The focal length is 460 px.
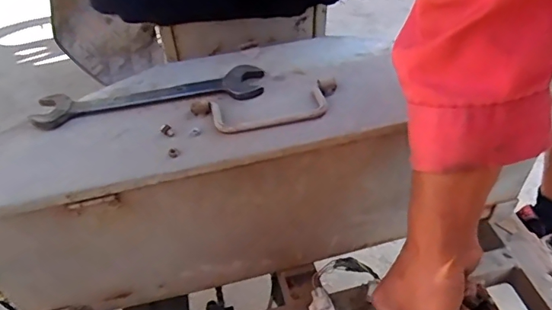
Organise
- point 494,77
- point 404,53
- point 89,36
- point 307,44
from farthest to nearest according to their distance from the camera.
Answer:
point 89,36 > point 307,44 > point 404,53 > point 494,77

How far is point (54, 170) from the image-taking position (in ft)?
1.274

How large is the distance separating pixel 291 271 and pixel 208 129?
19.7 cm

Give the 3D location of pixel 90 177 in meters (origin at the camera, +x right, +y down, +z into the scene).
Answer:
(-0.153, 0.018, 0.381)

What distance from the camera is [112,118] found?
1.395ft

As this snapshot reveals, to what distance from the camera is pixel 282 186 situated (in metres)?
0.424

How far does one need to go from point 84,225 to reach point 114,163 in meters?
0.060

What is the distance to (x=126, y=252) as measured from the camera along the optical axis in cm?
43.3

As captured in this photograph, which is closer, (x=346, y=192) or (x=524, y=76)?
(x=524, y=76)

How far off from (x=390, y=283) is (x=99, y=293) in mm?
284

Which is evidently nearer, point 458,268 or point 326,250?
point 458,268

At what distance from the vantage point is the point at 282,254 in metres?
0.497

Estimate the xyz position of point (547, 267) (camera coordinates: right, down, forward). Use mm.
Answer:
(300, 124, 512)

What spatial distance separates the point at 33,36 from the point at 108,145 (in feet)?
3.188

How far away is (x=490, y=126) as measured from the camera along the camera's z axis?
32.7cm

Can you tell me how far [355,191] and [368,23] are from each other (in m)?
1.110

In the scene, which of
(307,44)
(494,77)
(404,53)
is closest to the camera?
(494,77)

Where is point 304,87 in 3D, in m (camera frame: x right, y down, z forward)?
(0.028, -0.065, 0.453)

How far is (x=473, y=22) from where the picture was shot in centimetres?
30.2

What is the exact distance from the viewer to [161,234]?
430 millimetres

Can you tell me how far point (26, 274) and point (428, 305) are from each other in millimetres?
345

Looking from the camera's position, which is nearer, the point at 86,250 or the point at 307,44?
the point at 86,250

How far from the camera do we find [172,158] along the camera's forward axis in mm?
389
